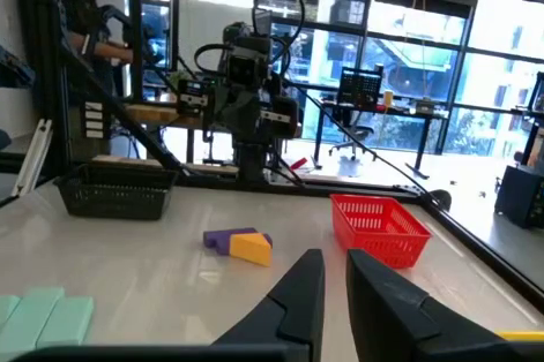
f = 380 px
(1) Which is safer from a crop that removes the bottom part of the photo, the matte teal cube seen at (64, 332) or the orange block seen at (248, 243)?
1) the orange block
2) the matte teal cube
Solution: 1
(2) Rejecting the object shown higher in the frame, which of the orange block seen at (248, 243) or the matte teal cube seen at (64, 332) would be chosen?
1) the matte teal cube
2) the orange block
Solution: 1
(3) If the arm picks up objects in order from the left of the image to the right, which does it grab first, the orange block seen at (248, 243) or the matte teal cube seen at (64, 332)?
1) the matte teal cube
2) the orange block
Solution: 1
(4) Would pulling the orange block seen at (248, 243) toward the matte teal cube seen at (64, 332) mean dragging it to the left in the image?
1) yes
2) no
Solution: 1
